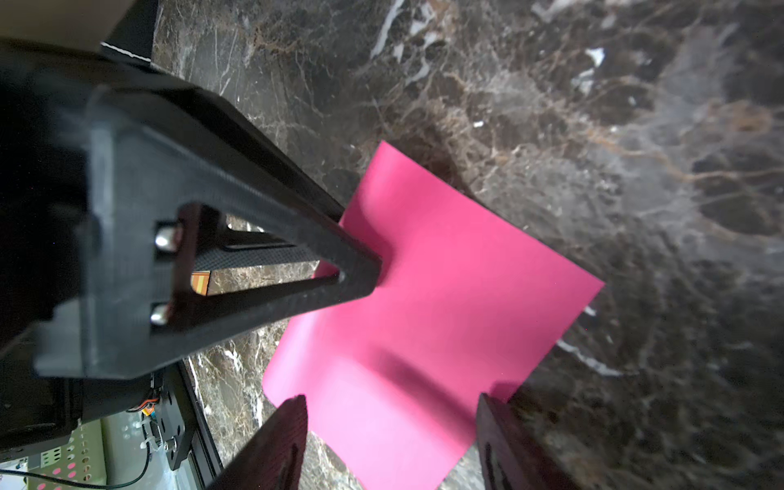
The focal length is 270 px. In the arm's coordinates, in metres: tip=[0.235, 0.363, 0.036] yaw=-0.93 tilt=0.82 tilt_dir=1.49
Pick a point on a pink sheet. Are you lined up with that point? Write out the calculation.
Pink sheet: pixel (393, 359)
Where the gripper would land, going straight down: (410, 395)
Error right in the picture ≈ -0.007 m
Error up in the picture ≈ 0.012 m
Picture right, in the arm's axes = (cos(yaw), sin(yaw)) = (cos(-0.93), sin(-0.93)) = (0.598, -0.802)
Picture up, in the arm's axes = (-sin(yaw), cos(yaw)) = (0.802, 0.598)
Move = error right × picture right + error up × picture up = -0.007 × (0.598, -0.802) + 0.012 × (0.802, 0.598) = (0.005, 0.013) m
New position = tip + move = (0.235, 0.363) + (0.005, 0.013) = (0.240, 0.376) m
Length of the move = √(0.005² + 0.013²) = 0.014 m
Lined up (within 0.02 m)? 0.014 < 0.02, so yes
